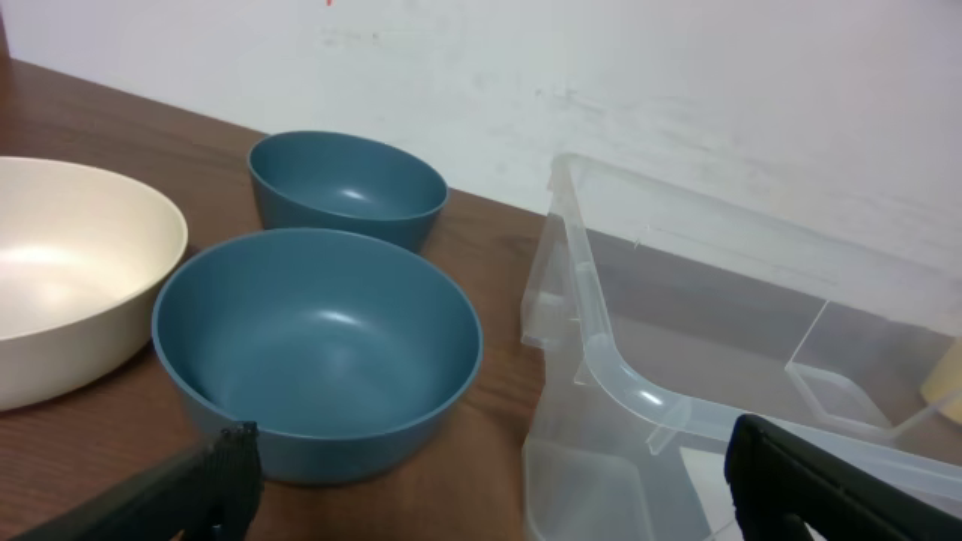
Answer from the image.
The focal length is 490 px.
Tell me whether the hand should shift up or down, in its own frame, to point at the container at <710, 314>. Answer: down
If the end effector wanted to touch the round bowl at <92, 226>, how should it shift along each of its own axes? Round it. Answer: left: 26 centimeters, down: 4 centimeters and forward: 23 centimeters
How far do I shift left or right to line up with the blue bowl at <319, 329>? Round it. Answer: left: 11 centimeters
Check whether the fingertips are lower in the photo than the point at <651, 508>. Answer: no
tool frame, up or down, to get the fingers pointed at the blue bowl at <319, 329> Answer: down
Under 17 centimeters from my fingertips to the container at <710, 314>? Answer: no
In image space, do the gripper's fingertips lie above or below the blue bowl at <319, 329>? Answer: below
